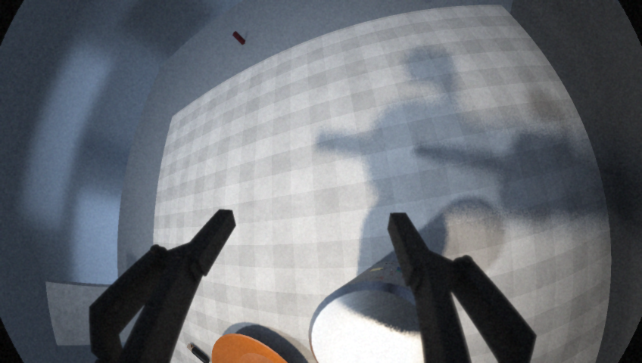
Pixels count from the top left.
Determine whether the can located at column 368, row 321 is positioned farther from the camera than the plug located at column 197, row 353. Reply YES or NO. NO
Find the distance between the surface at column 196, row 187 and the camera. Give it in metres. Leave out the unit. 0.343
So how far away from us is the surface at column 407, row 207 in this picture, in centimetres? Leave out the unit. 20.2
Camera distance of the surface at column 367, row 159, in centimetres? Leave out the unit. 23.2
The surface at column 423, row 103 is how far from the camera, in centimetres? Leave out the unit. 22.0
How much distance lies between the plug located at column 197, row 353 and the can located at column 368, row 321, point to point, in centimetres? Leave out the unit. 36.1
